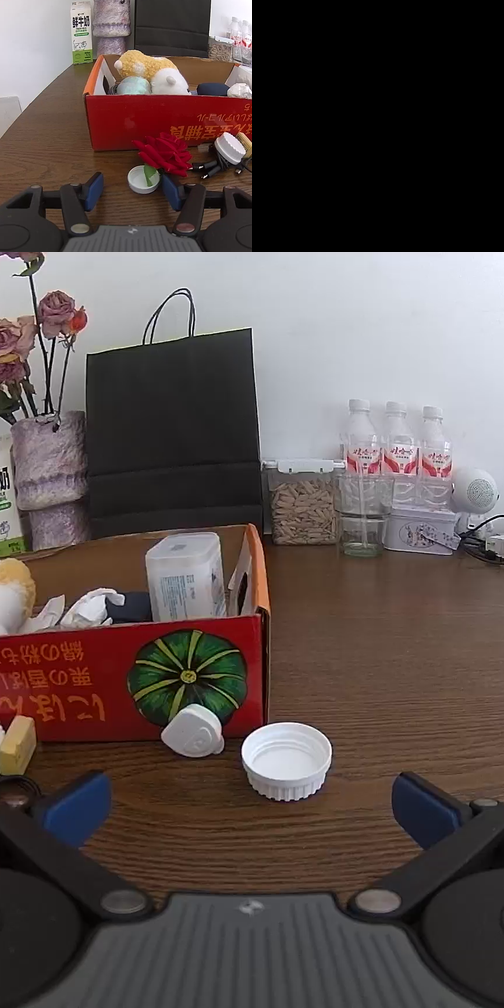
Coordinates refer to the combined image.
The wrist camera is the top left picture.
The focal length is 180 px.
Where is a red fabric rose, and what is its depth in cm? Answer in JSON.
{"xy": [164, 154], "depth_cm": 14.7}
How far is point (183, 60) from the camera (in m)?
0.363
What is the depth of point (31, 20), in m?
0.552
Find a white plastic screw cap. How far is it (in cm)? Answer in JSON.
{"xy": [144, 179], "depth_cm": 16.0}
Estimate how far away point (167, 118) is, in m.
0.183
